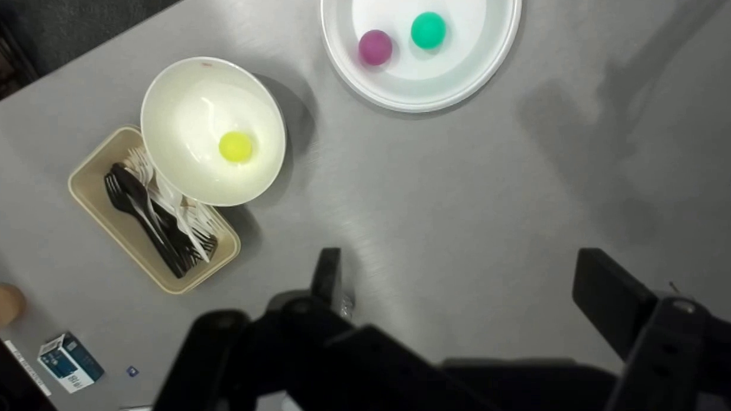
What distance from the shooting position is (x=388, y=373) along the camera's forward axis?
84 mm

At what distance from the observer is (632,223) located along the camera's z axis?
55.7cm

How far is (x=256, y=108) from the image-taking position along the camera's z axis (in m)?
0.551

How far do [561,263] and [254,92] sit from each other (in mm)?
461

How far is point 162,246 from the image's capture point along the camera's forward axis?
639 millimetres

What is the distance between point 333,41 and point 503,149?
0.248 metres

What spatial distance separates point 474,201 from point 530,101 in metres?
0.143

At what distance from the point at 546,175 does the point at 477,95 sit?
137 millimetres

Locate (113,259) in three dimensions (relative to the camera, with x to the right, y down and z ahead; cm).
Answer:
(-39.4, 8.4, 68.5)

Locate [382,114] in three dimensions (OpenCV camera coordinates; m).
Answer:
(0.022, -0.116, 0.552)

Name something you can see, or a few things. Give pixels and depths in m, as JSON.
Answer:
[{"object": "white bowl", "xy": [175, 111], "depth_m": 0.546}, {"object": "white plate", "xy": [446, 85], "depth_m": 0.517}, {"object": "cutlery tray", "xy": [131, 232], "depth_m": 0.630}, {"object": "green ball", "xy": [427, 31], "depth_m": 0.481}, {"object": "yellow ball", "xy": [235, 146], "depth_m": 0.552}, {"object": "pink ball", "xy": [375, 48], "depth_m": 0.497}]

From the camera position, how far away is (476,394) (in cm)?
7.7

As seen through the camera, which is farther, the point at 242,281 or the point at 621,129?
the point at 242,281

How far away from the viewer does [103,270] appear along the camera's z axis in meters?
0.694

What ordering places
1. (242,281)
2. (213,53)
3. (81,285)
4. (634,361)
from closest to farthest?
1. (634,361)
2. (213,53)
3. (242,281)
4. (81,285)

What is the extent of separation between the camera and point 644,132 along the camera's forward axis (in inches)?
20.33

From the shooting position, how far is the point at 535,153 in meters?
0.542

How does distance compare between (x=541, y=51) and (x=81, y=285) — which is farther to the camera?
(x=81, y=285)
